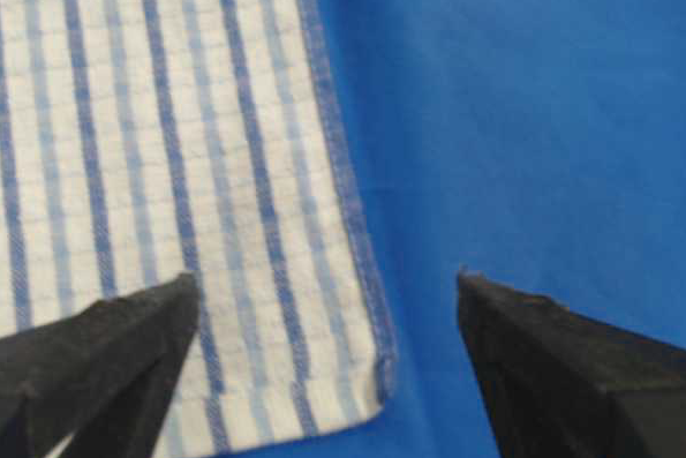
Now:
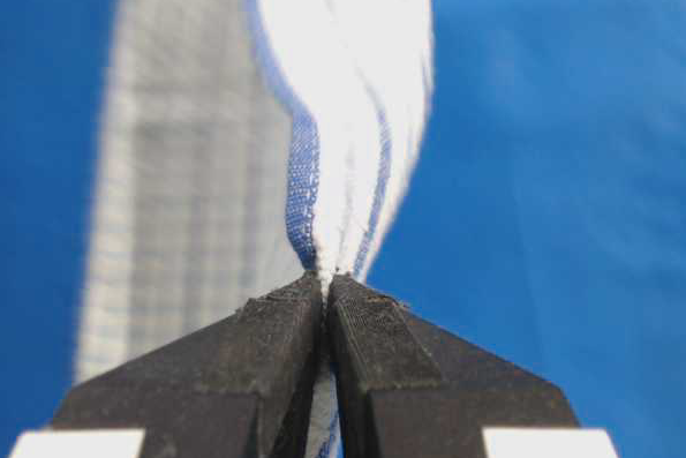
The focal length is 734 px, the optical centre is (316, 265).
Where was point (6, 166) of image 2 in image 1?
out of view
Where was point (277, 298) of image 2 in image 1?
on the gripper
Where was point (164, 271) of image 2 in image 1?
out of view
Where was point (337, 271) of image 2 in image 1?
moved
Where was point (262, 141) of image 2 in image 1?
out of view
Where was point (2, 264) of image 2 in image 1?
out of view
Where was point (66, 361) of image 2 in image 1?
out of view
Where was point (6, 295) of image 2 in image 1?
out of view
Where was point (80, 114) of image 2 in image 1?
out of view
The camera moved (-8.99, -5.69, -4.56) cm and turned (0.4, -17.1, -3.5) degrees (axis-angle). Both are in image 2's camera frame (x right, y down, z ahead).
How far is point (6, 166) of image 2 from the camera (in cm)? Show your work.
Same point in image 1: out of view, so can't triangulate
Depth ≈ 37.1 cm
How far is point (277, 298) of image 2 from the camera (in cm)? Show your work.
Same point in image 1: it moves with the camera, so can't triangulate
Depth ≈ 12.5 cm
